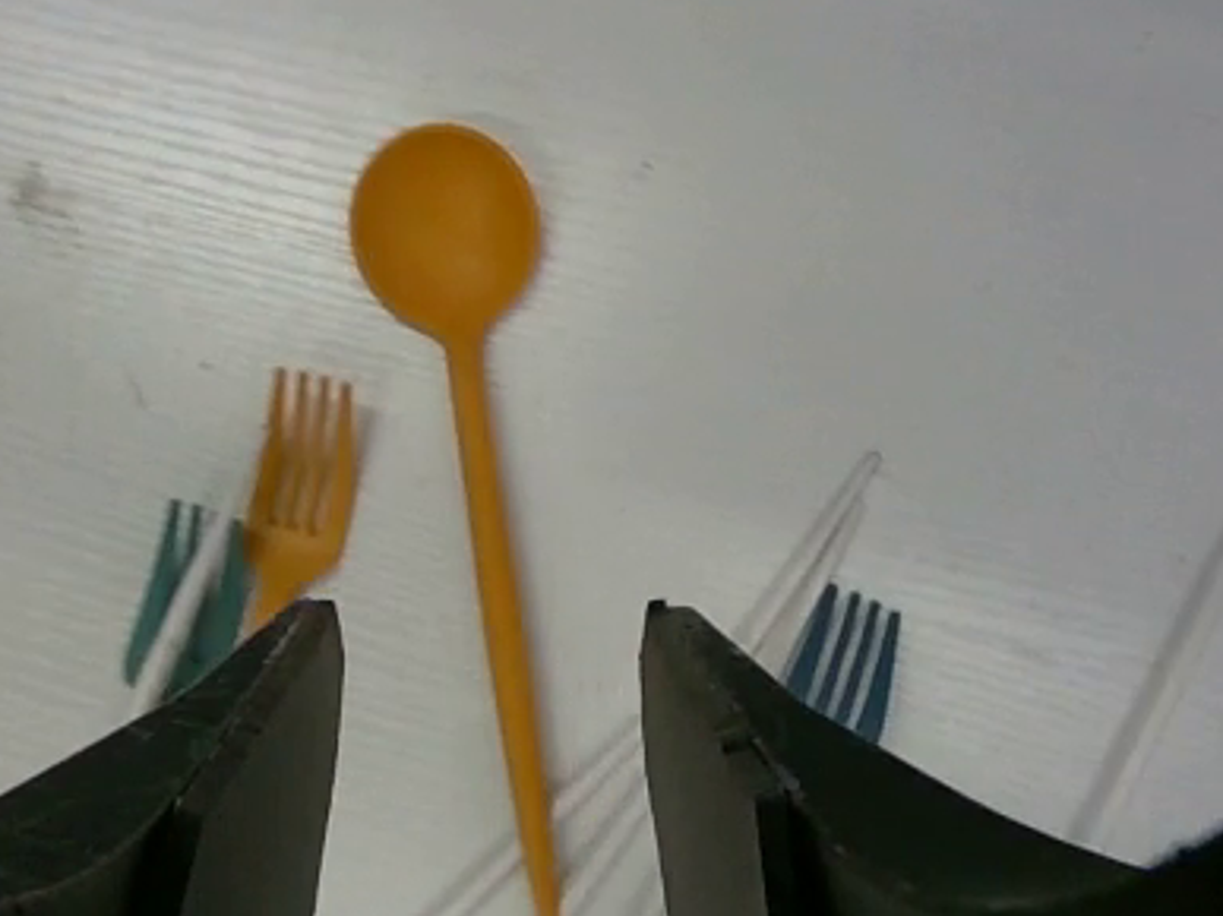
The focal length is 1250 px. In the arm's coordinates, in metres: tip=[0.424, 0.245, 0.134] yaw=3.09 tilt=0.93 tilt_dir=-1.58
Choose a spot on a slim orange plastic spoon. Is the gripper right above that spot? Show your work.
Slim orange plastic spoon: pixel (450, 244)
Where the gripper would land: (529, 590)
Gap right in the picture ~ -0.016 m
Gap up in the picture ~ 0.075 m
Picture right, in the arm's axes = (cos(yaw), sin(yaw)) = (cos(3.09), sin(3.09)) = (-0.999, 0.052)
Picture up, in the arm's axes = (-sin(yaw), cos(yaw)) = (-0.052, -0.999)
Move = gap right * picture right + gap up * picture up = -0.016 * (-0.999, 0.052) + 0.075 * (-0.052, -0.999) = (0.012, -0.076) m
Goal = tip + move = (0.424, 0.245) + (0.012, -0.076) = (0.436, 0.169) m
Length of the move = sqrt(0.012**2 + (-0.076)**2) = 0.077 m
Lined up (within 0.02 m)? 0.077 >= 0.02, so no
